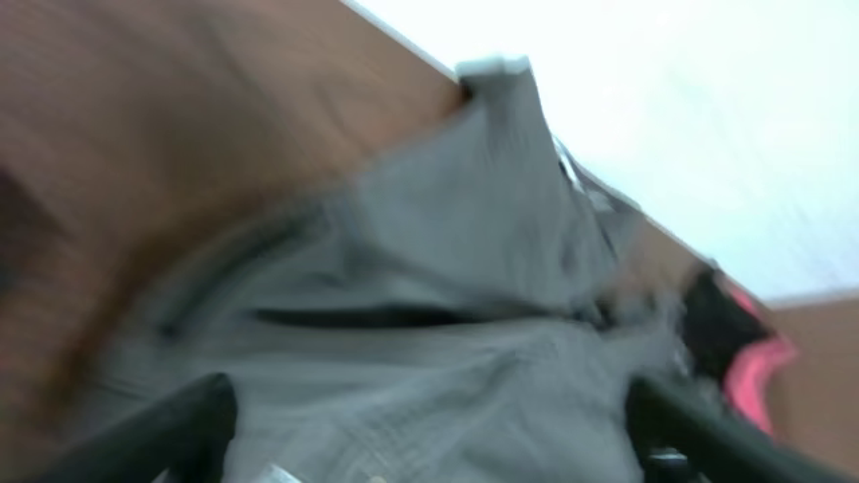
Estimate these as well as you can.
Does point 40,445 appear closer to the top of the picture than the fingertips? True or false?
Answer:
False.
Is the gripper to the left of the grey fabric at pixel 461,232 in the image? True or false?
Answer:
True
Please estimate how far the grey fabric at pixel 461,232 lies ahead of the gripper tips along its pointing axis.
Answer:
26.4 cm along the approach axis.
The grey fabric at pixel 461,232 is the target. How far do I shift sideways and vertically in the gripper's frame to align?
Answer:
Move the gripper 2.4 cm right and 8.3 cm down.
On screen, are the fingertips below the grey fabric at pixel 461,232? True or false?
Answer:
True.
